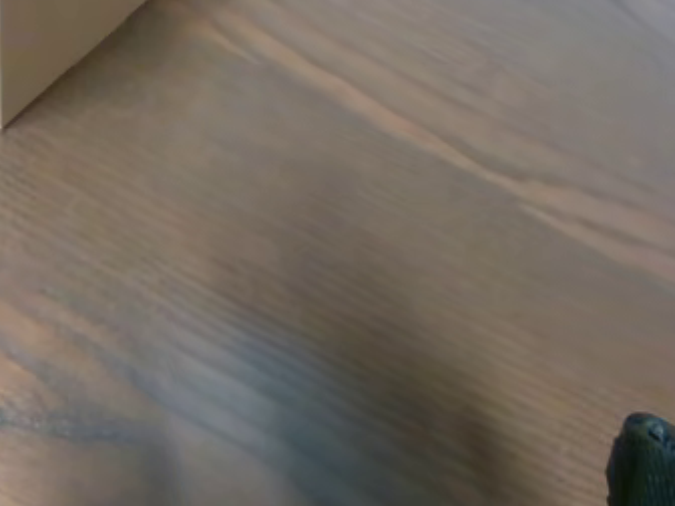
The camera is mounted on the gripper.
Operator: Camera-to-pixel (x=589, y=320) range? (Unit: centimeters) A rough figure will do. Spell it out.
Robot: Thirty centimetres
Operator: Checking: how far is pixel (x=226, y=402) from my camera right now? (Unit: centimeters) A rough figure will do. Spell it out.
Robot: Twenty-one centimetres
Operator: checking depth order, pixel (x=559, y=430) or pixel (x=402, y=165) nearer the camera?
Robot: Pixel (x=559, y=430)
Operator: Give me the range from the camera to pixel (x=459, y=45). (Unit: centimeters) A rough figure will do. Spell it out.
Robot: Thirty-seven centimetres
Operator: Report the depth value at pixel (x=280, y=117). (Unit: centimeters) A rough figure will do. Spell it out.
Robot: Twenty-nine centimetres
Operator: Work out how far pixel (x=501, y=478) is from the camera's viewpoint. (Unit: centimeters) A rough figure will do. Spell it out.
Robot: Twenty-four centimetres
